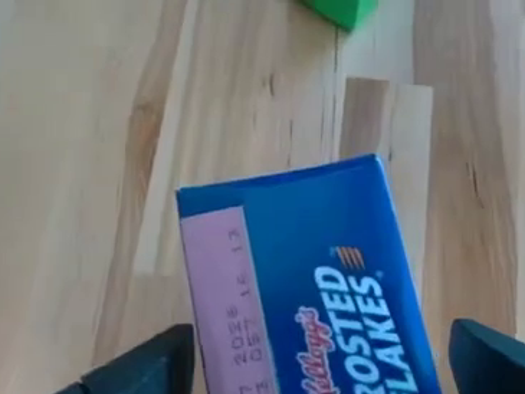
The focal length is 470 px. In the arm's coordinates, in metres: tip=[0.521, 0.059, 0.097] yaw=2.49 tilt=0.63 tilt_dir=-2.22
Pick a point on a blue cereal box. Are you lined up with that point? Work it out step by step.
Blue cereal box: at (317, 365)
Spot straight below the gripper: (328, 339)
Error right in the picture ~ -0.004 m
Error up in the picture ~ -0.007 m
Picture right, in the arm's axes = (cos(yaw), sin(yaw)) = (cos(2.49), sin(2.49)) = (-0.795, 0.606)
Picture up, in the arm's axes = (-sin(yaw), cos(yaw)) = (-0.606, -0.795)
Move = error right * picture right + error up * picture up = -0.004 * (-0.795, 0.606) + (-0.007) * (-0.606, -0.795) = (0.007, 0.003) m
New position = tip + move = (0.521, 0.059) + (0.007, 0.003) = (0.528, 0.062) m
Length of the move = sqrt(0.007**2 + 0.003**2) = 0.008 m
Lined up (within 0.02 m)? 0.008 < 0.02, so yes
